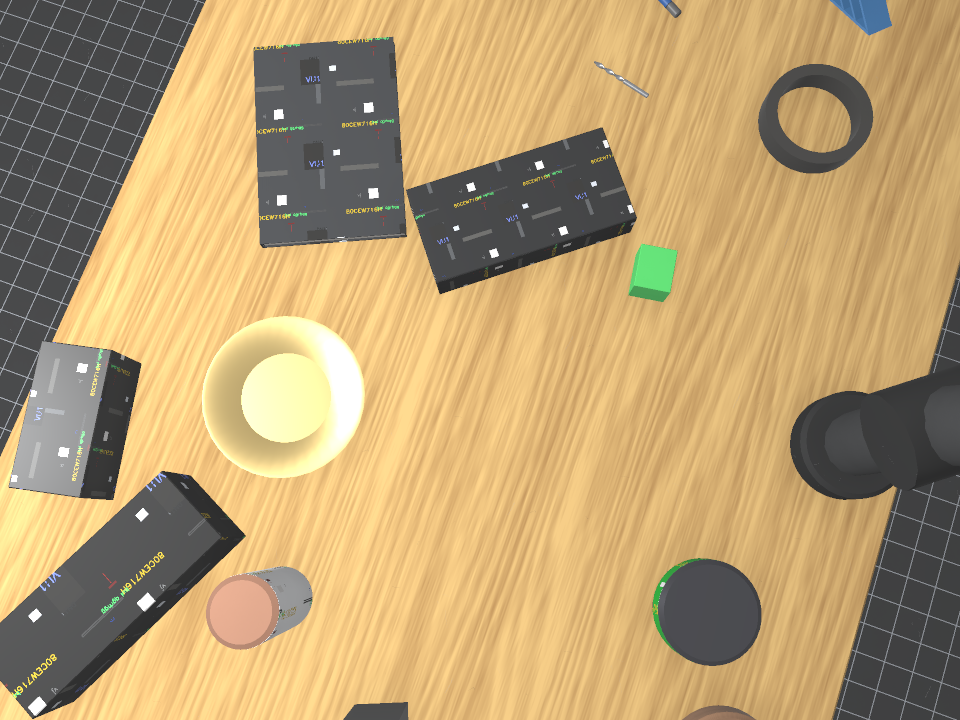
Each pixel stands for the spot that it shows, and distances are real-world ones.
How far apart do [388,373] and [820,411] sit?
1.233 feet

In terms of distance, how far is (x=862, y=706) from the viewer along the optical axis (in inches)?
54.52

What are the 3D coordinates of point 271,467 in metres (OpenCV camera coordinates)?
(-0.181, 0.094, 0.795)

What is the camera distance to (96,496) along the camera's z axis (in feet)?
2.52

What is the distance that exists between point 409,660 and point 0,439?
100.5 cm

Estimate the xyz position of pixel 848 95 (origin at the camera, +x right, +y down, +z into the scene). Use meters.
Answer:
(0.342, -0.245, 0.848)

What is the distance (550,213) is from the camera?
2.635 ft

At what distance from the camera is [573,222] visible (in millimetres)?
801

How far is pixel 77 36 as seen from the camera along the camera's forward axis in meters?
1.60

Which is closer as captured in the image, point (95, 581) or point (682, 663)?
point (95, 581)

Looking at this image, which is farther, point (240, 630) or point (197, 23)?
point (197, 23)

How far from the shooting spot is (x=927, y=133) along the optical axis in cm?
85.6

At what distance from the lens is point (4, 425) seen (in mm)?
1478

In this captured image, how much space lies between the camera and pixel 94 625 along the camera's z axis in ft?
2.35

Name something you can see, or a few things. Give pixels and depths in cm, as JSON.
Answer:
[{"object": "box", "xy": [521, 210], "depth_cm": 80.4}, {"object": "book", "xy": [328, 143], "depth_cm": 84.9}]

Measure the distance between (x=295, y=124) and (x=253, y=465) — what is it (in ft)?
1.04

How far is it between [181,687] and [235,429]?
0.729ft
